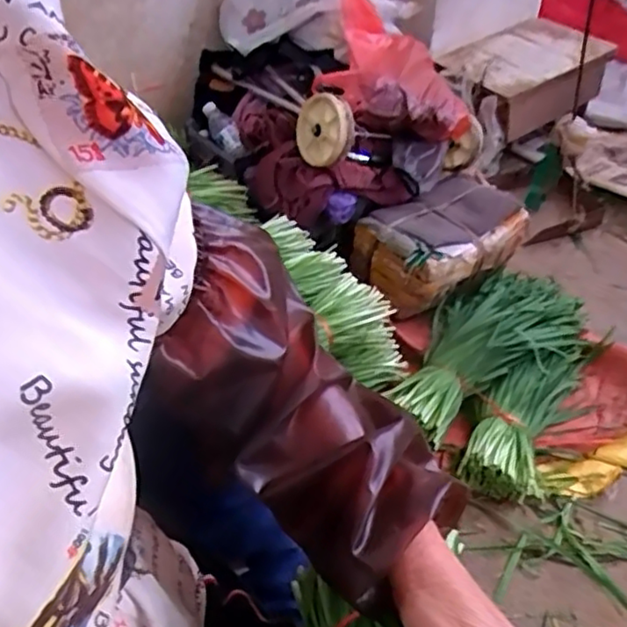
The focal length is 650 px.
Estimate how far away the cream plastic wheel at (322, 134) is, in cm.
118.6
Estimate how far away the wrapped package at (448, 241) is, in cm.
135.3
